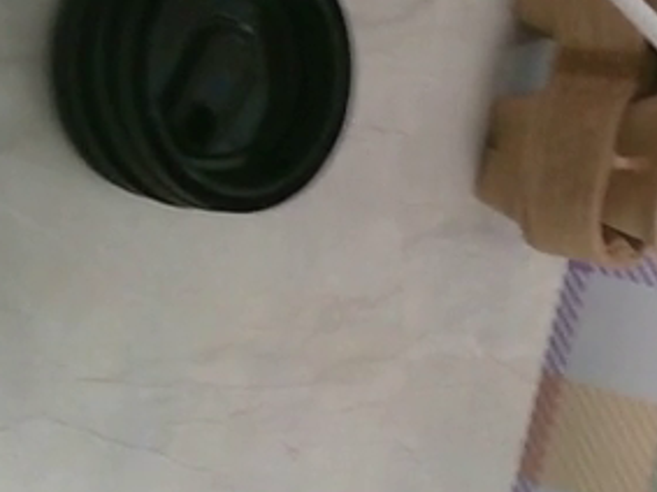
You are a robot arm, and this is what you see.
What is the distance between the camera and the top-side-up lid at pixel <205, 68>?
(1) 5.7 inches
(2) 12.2 inches
2
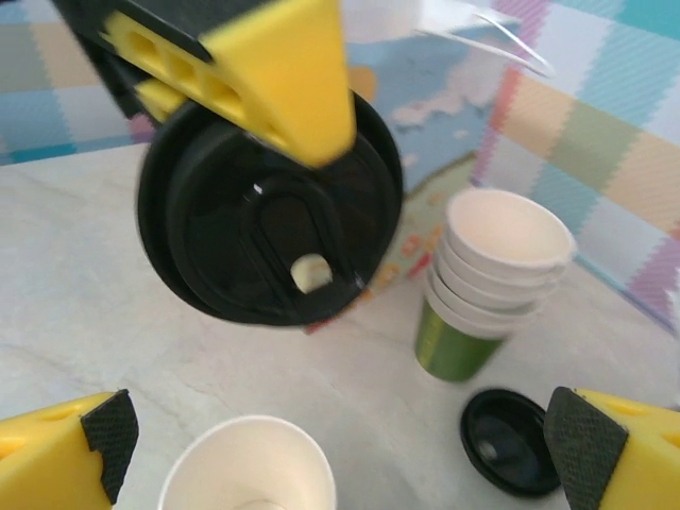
What is the distance between the camera and the black lid at pixel <271, 223>?
(1) 2.6 inches
(2) 1.3 inches
(3) 5.1 inches
(4) 10.0 inches
3
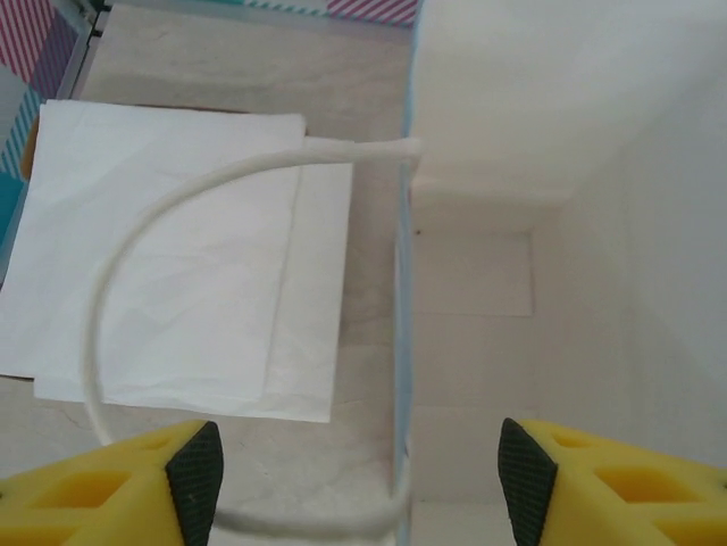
What is the distance between the camera and the upright green paper bag at pixel <545, 228>?
(1) 8.5 inches
(2) 13.2 inches
2
